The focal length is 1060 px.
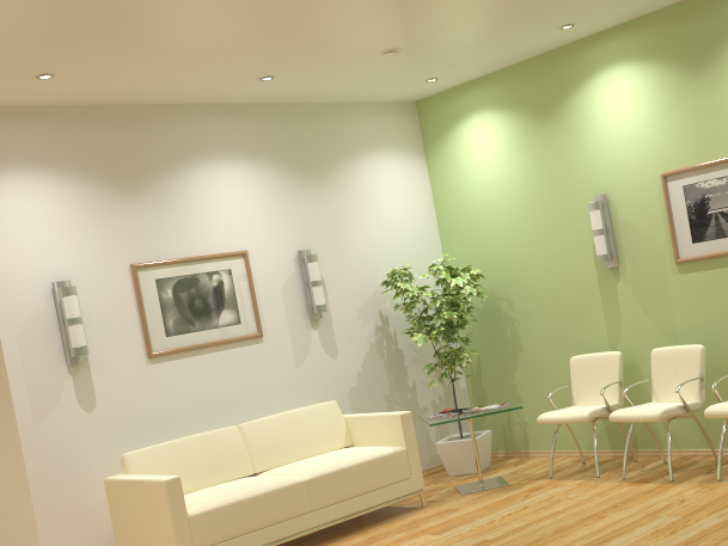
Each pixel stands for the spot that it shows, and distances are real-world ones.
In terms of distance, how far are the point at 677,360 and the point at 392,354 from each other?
8.61ft

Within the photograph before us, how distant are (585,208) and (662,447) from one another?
201 cm

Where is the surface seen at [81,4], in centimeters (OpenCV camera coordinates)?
(-142, -136, 560)

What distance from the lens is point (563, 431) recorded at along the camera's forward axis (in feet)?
29.3

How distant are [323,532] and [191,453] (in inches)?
44.2

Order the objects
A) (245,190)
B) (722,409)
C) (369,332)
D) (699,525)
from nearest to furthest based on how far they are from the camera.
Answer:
(699,525)
(722,409)
(245,190)
(369,332)

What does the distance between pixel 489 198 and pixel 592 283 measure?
1.31 meters

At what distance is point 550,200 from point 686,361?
1884mm

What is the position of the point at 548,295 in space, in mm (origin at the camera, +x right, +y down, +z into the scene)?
(1558, 191, 8885)

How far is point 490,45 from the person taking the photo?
806 cm

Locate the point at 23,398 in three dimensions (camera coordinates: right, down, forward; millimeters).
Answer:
(-2268, 845, 7284)

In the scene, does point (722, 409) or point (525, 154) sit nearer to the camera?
point (722, 409)

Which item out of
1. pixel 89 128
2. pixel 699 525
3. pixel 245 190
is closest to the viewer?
pixel 699 525

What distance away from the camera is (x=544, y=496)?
24.6 feet

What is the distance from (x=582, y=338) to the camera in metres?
8.65

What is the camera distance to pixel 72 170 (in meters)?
7.73

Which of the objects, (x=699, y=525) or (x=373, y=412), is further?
(x=373, y=412)

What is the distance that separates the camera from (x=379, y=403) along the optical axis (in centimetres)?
913

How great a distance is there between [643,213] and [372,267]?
8.05ft

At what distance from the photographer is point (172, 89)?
25.6 ft

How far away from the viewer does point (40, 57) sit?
6469 millimetres

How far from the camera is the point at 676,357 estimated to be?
7696 mm
